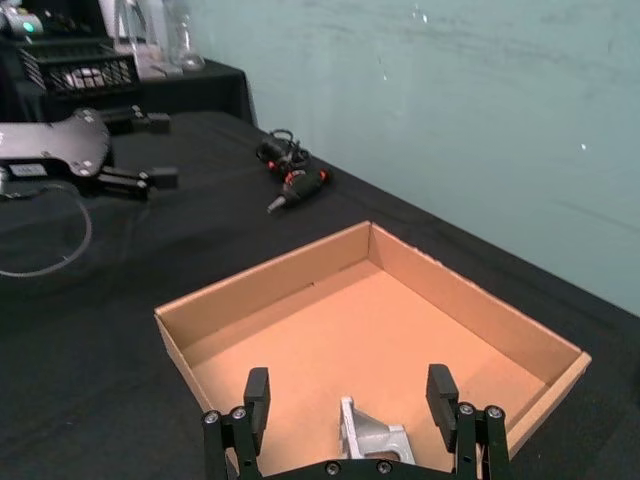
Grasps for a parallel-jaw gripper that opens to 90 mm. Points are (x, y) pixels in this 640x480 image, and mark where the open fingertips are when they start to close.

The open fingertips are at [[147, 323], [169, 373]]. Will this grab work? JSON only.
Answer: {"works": false, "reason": "finger_hits_object"}

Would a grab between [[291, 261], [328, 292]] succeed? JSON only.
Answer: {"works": true}

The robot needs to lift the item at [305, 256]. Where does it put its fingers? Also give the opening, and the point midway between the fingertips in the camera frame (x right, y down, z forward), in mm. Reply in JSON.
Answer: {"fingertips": [[169, 407], [216, 382]], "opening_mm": 31, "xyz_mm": [-79, 97, 248]}

